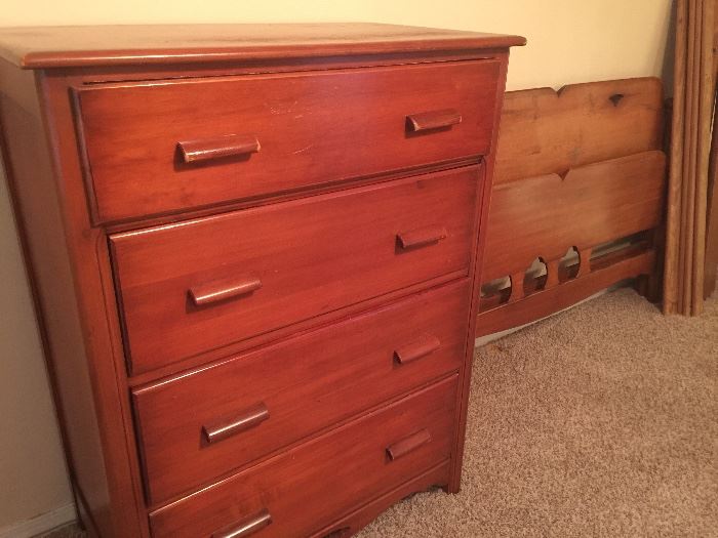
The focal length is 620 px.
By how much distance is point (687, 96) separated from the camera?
209 cm

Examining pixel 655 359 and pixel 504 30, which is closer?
pixel 504 30

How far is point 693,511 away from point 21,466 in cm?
152

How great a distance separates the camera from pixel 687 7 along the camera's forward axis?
80.0 inches

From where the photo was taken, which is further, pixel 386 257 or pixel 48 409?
pixel 48 409

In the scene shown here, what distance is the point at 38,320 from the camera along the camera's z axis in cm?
119

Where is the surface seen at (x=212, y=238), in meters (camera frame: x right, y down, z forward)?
(-0.20, -0.04, 0.86)

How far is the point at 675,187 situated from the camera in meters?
2.21

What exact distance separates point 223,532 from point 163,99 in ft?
2.43

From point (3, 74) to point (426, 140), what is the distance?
0.64 metres

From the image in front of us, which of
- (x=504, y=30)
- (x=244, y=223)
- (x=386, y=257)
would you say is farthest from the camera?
(x=504, y=30)

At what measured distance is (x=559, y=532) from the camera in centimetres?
140

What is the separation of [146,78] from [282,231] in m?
0.29

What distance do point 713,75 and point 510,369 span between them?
1.23 metres

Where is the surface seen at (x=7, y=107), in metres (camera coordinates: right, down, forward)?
(-0.53, -0.25, 0.94)

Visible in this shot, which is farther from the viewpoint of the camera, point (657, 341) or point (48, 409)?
point (657, 341)

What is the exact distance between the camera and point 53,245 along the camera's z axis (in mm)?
888

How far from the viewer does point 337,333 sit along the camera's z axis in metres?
1.08

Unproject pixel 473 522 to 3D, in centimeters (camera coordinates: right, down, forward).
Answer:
(26, 58, 142)

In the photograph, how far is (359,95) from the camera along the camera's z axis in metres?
0.91

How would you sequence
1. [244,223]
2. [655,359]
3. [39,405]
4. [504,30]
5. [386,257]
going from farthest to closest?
[655,359]
[504,30]
[39,405]
[386,257]
[244,223]

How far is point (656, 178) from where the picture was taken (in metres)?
2.22

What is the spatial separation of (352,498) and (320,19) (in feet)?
3.40
